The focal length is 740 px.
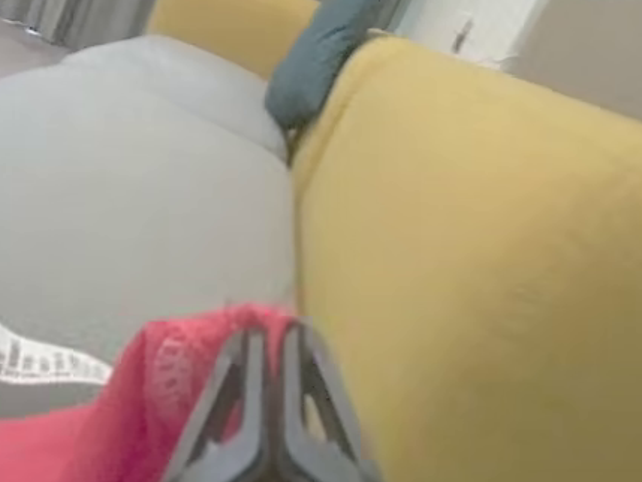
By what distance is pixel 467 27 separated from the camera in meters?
2.235

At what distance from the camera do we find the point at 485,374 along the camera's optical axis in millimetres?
501

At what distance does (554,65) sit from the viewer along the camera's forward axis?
4.956 ft

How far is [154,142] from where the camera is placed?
1.156 metres

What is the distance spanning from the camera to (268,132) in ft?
5.855

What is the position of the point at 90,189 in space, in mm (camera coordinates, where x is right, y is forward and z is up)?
(-263, 830, 59)

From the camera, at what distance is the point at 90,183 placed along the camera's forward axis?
849mm

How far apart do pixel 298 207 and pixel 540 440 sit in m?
0.997

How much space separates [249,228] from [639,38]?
0.689 metres

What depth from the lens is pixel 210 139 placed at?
4.528 ft

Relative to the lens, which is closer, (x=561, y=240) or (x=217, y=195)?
(x=561, y=240)

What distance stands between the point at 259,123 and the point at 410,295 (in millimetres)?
1262

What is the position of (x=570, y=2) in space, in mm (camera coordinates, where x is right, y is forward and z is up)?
(513, 1597, 490)

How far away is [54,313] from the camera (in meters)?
0.579

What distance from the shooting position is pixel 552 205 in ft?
1.659

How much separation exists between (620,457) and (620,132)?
0.231 metres

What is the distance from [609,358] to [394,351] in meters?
0.159

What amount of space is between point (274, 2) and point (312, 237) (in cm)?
182.1

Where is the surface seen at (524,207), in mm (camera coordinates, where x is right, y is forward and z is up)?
(139, 522, 22)
